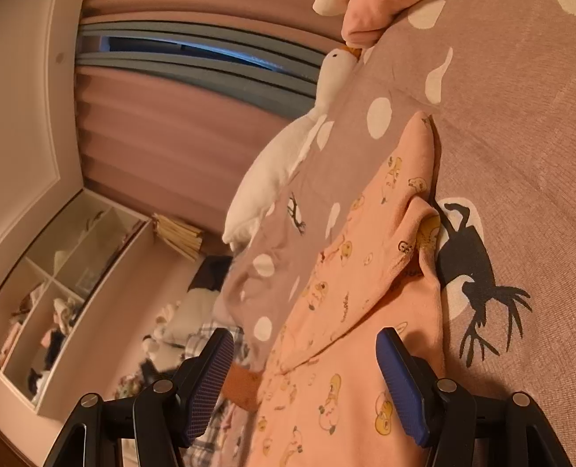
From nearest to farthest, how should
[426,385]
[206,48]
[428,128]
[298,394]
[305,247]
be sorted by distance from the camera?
1. [426,385]
2. [428,128]
3. [298,394]
4. [305,247]
5. [206,48]

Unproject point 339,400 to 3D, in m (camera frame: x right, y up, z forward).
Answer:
(0.031, -0.103, 0.144)

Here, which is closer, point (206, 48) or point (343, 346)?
point (343, 346)

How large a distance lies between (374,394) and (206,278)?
169.3 centimetres

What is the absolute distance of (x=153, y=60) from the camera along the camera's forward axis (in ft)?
3.745

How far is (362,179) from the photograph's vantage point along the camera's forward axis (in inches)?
14.58

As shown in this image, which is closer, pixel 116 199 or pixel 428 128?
pixel 428 128

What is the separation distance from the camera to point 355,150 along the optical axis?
16.85 inches

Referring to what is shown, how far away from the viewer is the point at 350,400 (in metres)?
0.130

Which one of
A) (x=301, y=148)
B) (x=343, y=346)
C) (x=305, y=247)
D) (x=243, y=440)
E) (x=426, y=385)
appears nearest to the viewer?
(x=426, y=385)

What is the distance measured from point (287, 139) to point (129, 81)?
1.225 meters

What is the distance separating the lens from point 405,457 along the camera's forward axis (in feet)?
0.219

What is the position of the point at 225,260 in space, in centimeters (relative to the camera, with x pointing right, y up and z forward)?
(-42.2, -17.7, 179.2)

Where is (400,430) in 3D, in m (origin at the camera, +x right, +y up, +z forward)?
(0.043, -0.076, 0.079)

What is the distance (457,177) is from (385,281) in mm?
71

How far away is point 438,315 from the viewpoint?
0.095m

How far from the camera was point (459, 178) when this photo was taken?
4.57 inches

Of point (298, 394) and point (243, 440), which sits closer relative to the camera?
point (298, 394)

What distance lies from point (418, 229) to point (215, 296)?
1528mm

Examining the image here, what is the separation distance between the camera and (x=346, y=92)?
1.581ft

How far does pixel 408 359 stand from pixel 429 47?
337 millimetres

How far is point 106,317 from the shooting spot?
1466mm

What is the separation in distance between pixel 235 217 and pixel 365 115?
1.941 ft
